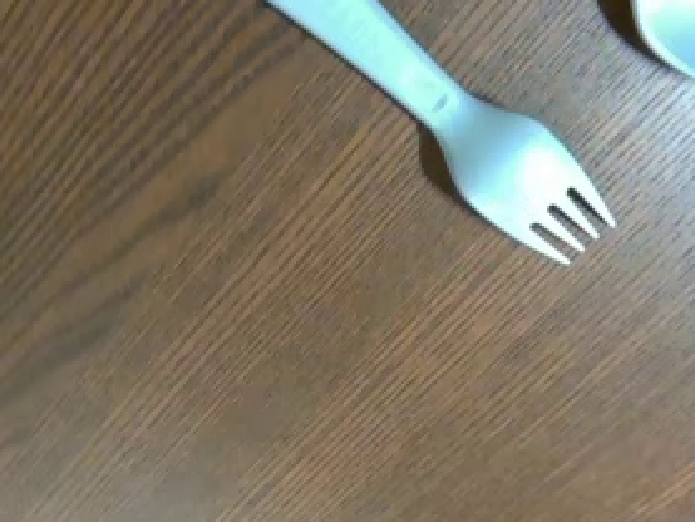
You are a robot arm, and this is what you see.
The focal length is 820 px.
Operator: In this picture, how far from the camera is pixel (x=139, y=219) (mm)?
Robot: 212 millimetres
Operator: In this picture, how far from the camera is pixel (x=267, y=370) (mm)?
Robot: 236 millimetres
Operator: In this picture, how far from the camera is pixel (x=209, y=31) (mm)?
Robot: 195 millimetres
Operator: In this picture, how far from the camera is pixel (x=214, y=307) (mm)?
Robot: 226 millimetres
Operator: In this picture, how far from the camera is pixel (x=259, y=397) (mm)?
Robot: 240 millimetres
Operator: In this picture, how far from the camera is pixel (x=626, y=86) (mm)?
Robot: 217 millimetres
